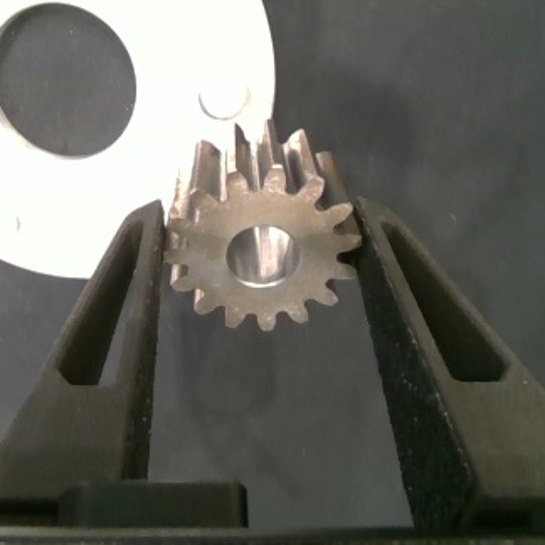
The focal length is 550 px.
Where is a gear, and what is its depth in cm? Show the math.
Pixel: (259, 239)
Opposite edges: (235, 144), (279, 312)
Apparent size = sqrt((279 - 235)**2 + (312 - 144)**2) = 174 px
True size ~ 3.7 cm
Distance from the camera = focal length * true size / apparent size = 550 * 3.7 / 174 = 11.7 cm
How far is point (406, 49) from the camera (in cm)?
17.2
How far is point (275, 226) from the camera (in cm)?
10.9
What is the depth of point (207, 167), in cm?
11.6
